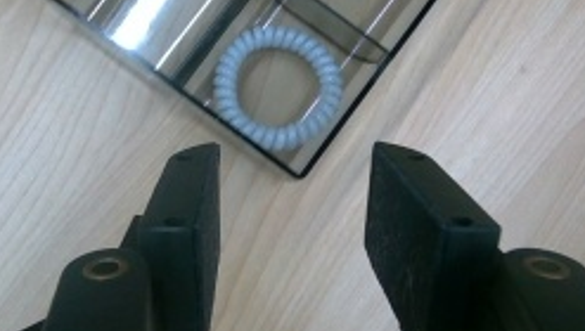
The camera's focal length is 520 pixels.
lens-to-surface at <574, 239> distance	226 mm
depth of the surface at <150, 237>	78 mm
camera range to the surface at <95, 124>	216 mm
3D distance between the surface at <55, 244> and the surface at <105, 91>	69 mm
